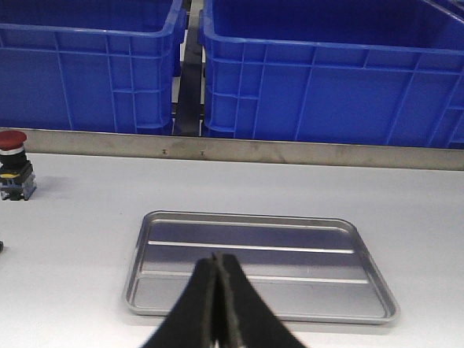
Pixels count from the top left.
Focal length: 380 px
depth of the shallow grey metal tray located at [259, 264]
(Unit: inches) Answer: That's 14.7 inches.
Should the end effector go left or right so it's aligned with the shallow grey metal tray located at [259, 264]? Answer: The shallow grey metal tray located at [259, 264]? right.
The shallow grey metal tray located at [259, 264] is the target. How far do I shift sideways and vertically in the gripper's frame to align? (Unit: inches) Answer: Move 1.8 inches right and 5.4 inches down.
